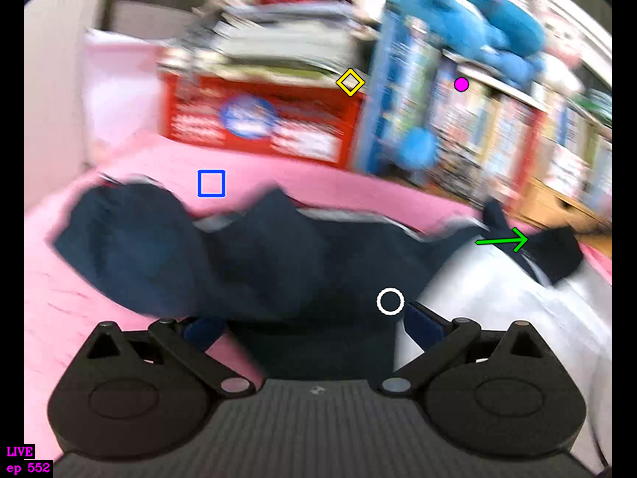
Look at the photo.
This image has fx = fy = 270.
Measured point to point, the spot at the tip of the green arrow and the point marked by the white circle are 27.6 centimetres apart.
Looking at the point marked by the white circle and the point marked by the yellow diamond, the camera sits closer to the point marked by the white circle.
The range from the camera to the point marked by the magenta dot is 38.2 centimetres.
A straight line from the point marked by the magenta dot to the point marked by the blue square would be 44.2 centimetres long.
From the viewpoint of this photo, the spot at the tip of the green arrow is 30.7 centimetres away.
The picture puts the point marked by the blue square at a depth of 31.6 centimetres.
